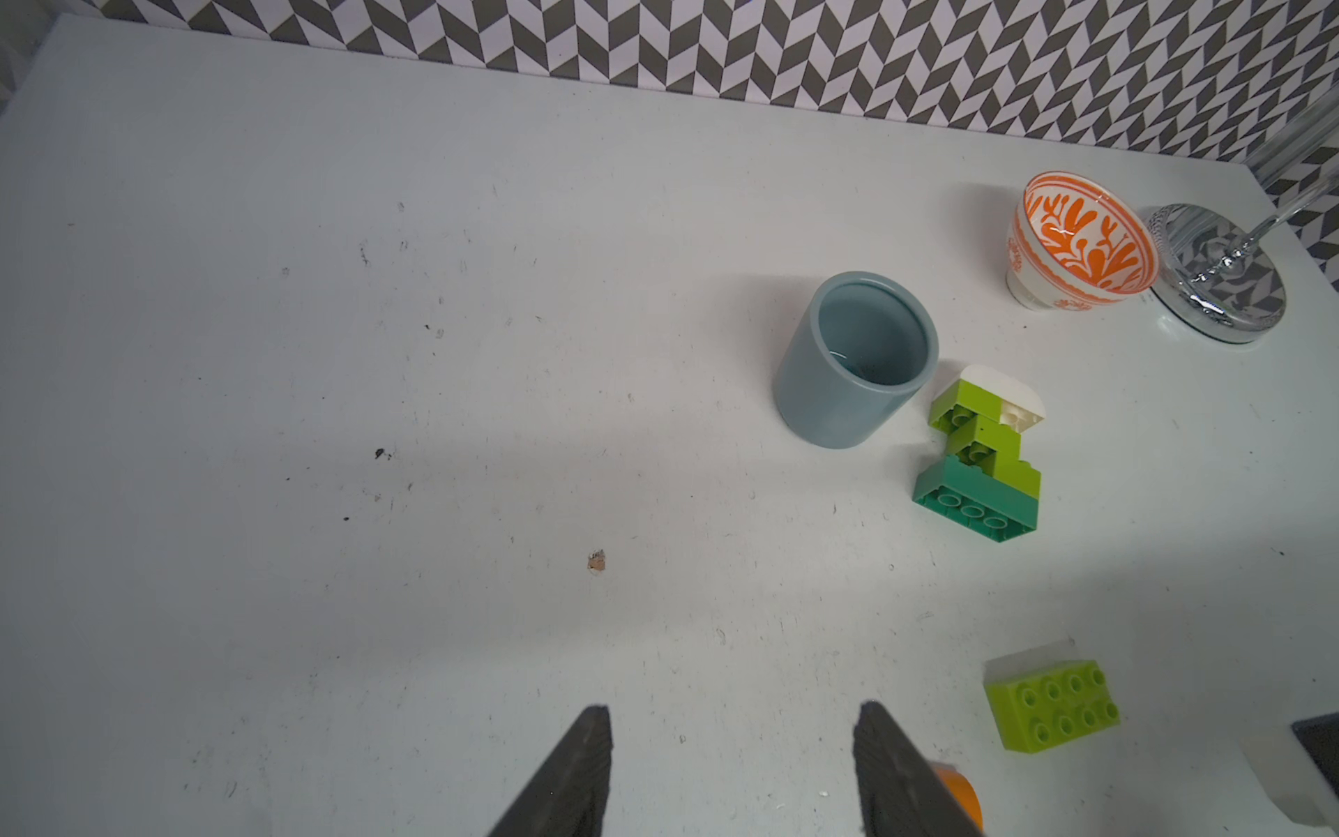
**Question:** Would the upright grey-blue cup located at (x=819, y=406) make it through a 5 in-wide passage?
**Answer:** yes

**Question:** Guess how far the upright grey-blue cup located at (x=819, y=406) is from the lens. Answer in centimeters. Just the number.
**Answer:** 27.3

